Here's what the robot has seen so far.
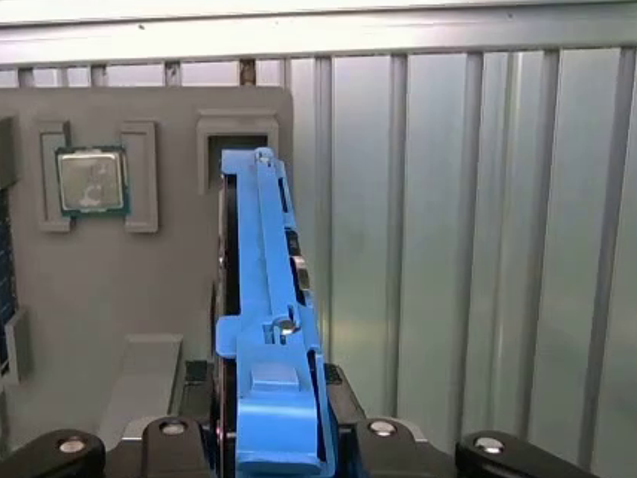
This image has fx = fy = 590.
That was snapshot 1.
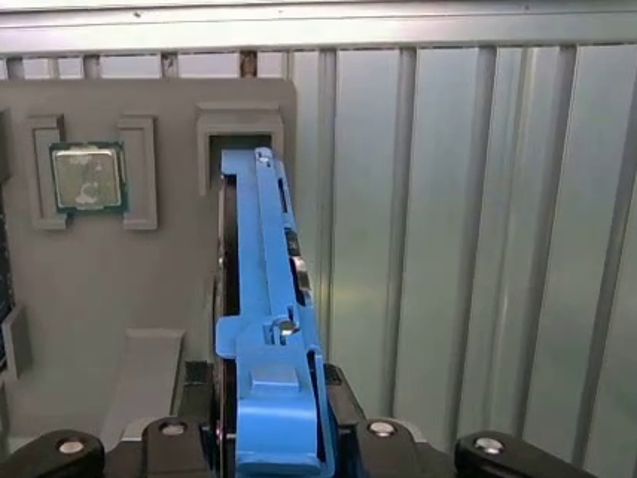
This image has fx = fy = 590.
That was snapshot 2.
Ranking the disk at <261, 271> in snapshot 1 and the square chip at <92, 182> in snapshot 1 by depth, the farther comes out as the square chip.
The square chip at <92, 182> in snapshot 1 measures 4 centimeters across.
